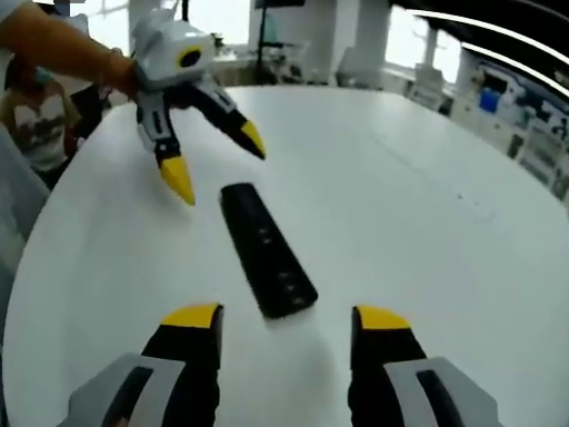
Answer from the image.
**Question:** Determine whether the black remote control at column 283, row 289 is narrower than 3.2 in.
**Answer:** Yes

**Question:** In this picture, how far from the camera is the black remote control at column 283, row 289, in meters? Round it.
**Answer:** 0.16

